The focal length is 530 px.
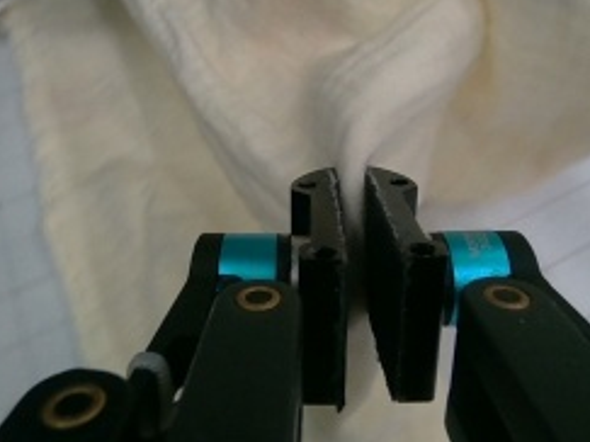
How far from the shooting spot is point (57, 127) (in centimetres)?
22.3

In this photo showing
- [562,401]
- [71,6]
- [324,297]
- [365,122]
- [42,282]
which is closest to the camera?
[562,401]

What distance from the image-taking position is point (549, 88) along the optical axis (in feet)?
0.497

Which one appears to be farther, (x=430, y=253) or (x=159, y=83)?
(x=159, y=83)

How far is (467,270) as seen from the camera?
0.079 meters

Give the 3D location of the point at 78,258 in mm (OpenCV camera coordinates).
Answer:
(-79, 14, 193)

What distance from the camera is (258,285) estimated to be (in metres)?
0.072

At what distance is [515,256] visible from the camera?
3.17 inches

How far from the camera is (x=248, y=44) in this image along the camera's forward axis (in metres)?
0.185

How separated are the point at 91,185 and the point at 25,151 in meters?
0.037

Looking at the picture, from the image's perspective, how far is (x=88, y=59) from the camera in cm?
24.1

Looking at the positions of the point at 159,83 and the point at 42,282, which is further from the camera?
the point at 159,83

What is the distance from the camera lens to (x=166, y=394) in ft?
0.210

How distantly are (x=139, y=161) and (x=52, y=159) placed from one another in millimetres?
38

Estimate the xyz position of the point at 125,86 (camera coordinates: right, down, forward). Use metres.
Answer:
(-0.076, -0.060, 0.232)

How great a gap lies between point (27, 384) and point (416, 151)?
14.3cm

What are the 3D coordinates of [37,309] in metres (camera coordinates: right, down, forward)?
(-0.090, 0.031, 0.185)

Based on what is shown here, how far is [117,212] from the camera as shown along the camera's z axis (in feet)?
0.659

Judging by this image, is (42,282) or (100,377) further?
(42,282)

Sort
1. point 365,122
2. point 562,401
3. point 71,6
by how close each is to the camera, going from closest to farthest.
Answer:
point 562,401
point 365,122
point 71,6

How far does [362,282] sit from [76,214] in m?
0.141

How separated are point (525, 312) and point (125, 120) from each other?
0.634 ft

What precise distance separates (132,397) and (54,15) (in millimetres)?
257
